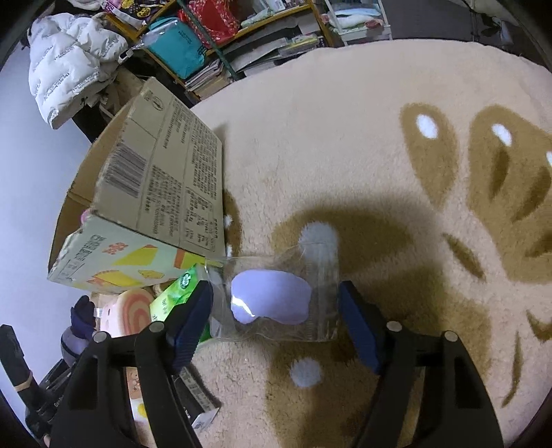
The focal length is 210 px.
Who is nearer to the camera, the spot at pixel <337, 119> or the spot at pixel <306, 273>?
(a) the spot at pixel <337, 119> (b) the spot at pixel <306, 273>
(b)
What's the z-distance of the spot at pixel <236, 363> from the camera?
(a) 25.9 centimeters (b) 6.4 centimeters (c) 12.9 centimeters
(c)
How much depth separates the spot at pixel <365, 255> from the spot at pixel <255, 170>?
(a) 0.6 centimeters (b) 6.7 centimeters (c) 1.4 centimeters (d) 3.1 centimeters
(b)
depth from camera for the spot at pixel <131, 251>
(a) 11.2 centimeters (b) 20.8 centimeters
(a)
